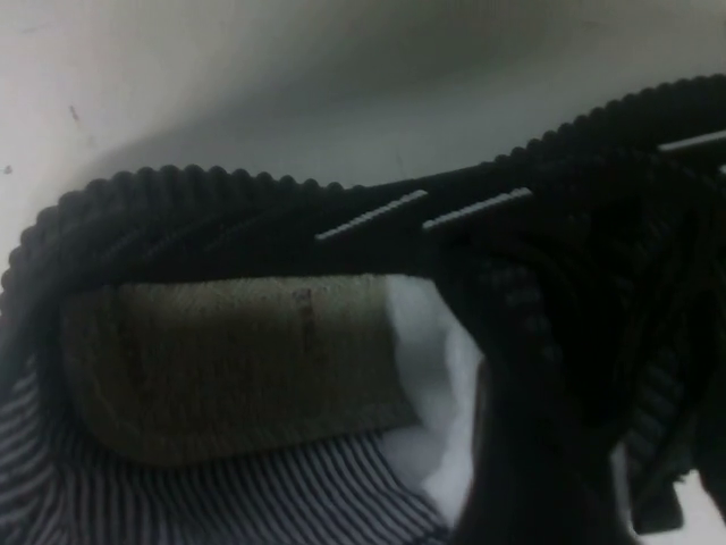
Question: Please report the distance between the lens and point 231,31. I need it in centimetres. Roughly is fine. Leave out the unit.
Answer: 17

Question: I want to know how far point 222,95 is from the camera. I need it in centimetres. Roughly is fine. Leave out the unit.
Answer: 17

Question: How far away does point 82,152 sit from the point where this was shot in centimetres? Roughly is fine. Leave out the unit.
Answer: 17

Question: depth of point 126,28
I need it in centimetres. Roughly is fine. Leave out the unit.
Answer: 16

Question: Point 558,117 — depth in centimetres? Roughly is fine. Leave out the unit.
Answer: 18

Question: What's the distance from my viewpoint to point 478,22 in centimetres? Roughly is fine. Leave out the unit.
Answer: 17

